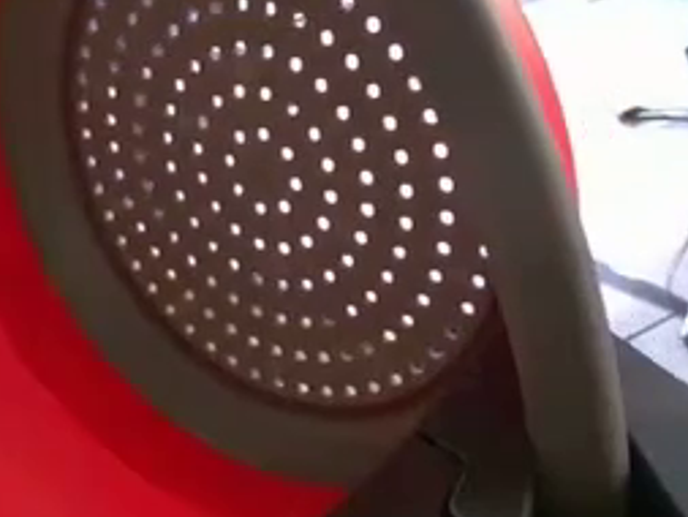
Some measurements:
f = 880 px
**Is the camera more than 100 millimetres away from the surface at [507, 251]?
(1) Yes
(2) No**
2

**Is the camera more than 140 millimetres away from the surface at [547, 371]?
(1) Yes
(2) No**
2

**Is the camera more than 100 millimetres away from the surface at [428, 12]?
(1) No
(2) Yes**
1

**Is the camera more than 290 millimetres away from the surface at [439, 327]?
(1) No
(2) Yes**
1

